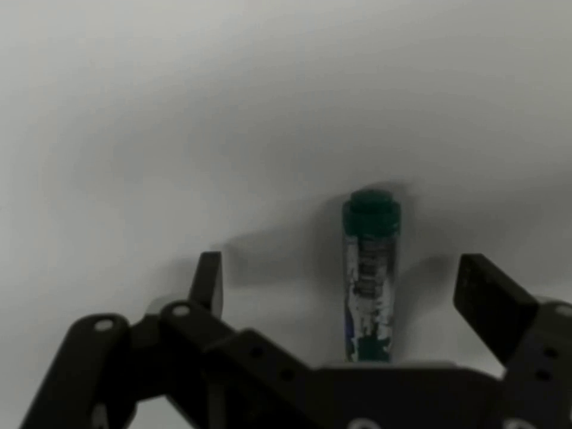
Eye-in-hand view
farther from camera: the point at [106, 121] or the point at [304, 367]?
The point at [106, 121].
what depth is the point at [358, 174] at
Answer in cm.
15.8 cm.
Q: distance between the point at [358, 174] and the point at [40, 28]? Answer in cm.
11.7 cm.
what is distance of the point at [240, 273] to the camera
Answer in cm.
16.9 cm.
